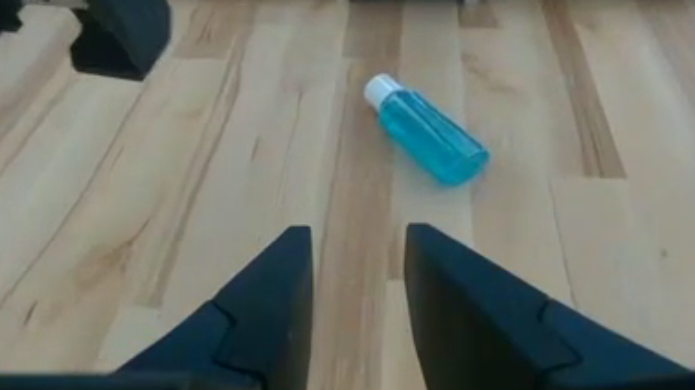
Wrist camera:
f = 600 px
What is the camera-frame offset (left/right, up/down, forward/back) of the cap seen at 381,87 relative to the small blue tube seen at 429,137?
Left by 0.9 in, up by 1.2 in, forward by 1.5 in
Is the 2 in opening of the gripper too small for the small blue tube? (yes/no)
No
